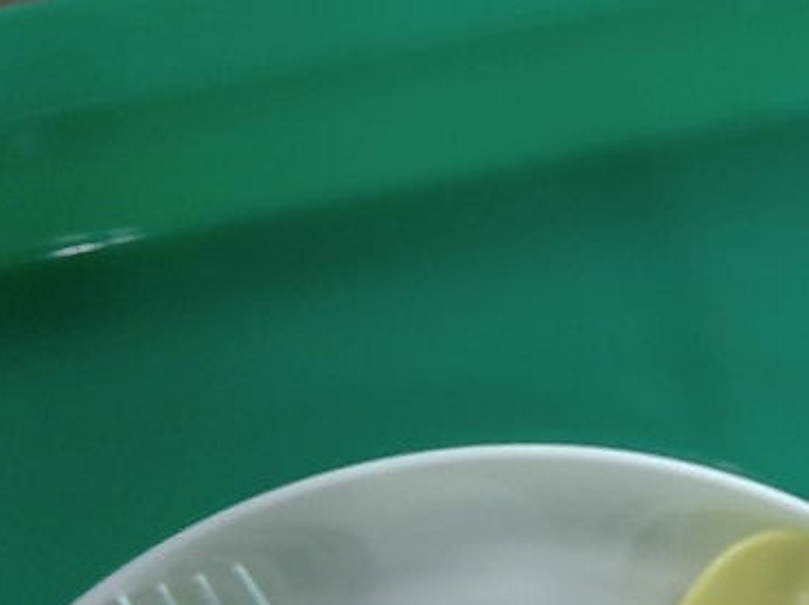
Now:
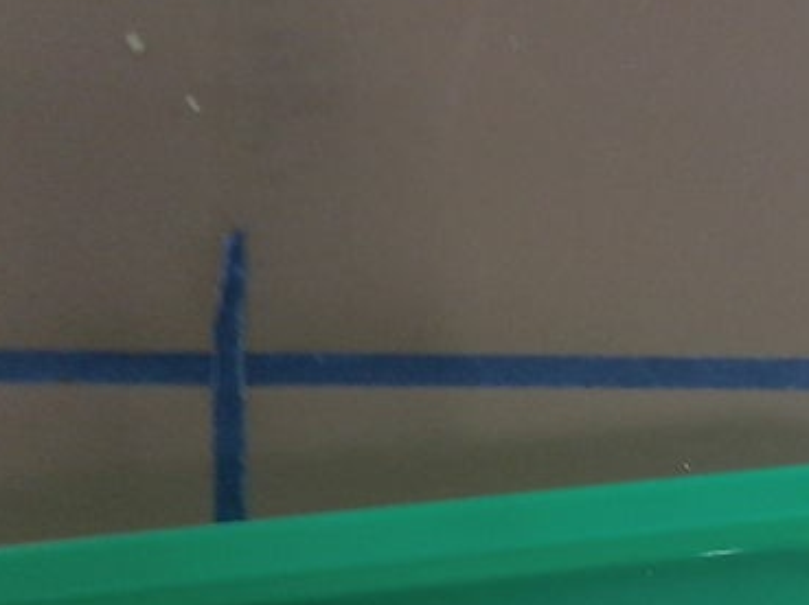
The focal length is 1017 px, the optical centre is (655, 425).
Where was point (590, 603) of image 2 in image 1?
out of view
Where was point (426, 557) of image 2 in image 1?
[648, 7]
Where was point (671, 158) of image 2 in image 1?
out of view
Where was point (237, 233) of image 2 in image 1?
out of view
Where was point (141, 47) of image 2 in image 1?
out of view
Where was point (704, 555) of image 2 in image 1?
out of view
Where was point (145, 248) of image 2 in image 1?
out of view
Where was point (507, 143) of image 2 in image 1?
out of view
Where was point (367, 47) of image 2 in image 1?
out of view
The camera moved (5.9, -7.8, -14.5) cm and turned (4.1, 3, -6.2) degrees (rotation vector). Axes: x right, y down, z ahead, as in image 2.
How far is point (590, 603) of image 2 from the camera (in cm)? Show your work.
In image 1: out of view, so can't triangulate
Estimated depth: about 30.7 cm
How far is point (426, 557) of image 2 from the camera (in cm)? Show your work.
In image 1: (648, 7)
Lens distortion: small
With the camera's turn undone = (648, 7) rotated by (-4.1, -3, 6.2) degrees = (636, 88)
Disparity in y = 88 - 557 = -469 px
Pixels from centre = 88 - 425 = -337 px
Depth = (focal length * move down - pixels from centre * move ahead) / disparity = (1017 * (-7.8) - (-337) * (-14.5)) / (-469) = (-7932.6 - 4886.5) / (-469) = -12819.1 / (-469) = 27.3 cm
